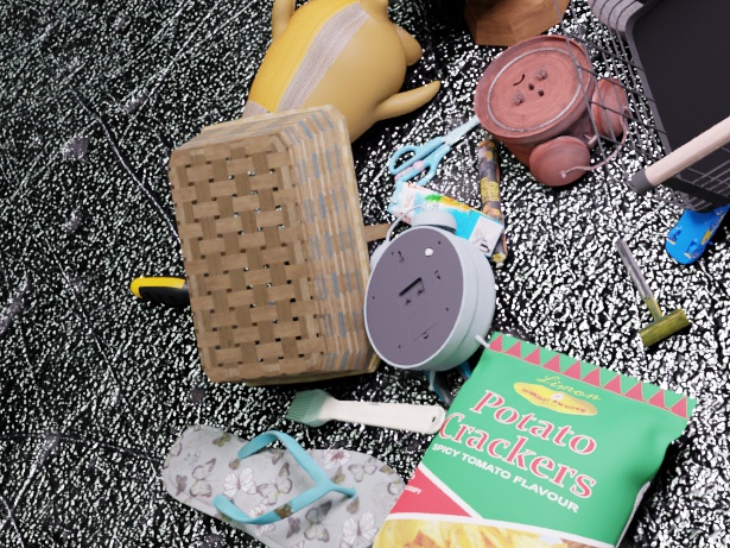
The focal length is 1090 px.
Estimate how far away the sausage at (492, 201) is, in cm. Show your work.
Opposite edges: (485, 137), (498, 267)
Real span across the view ~ 12.4 cm
Span in the image = sqrt((498 - 485)**2 + (267 - 137)**2) = 131 px
Distance = focal length * real span / span in the image = 1090 * 12.4 / 131 = 103.2 cm
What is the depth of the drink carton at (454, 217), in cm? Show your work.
Opposite edges: (391, 196), (499, 240)
Real span across the view ~ 10.9 cm
Span in the image = sqrt((499 - 391)**2 + (240 - 196)**2) = 117 px
Distance = focal length * real span / span in the image = 1090 * 10.9 / 117 = 101.5 cm
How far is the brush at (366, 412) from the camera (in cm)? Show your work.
Opposite edges: (289, 406), (445, 416)
Real span across the view ~ 13.4 cm
Span in the image = sqrt((445 - 289)**2 + (416 - 406)**2) = 156 px
Distance = focal length * real span / span in the image = 1090 * 13.4 / 156 = 93.6 cm
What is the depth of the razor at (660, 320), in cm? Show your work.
Opposite edges: (618, 239), (660, 342)
Real span across the view ~ 9.4 cm
Span in the image = sqrt((660 - 618)**2 + (342 - 239)**2) = 111 px
Distance = focal length * real span / span in the image = 1090 * 9.4 / 111 = 92.3 cm
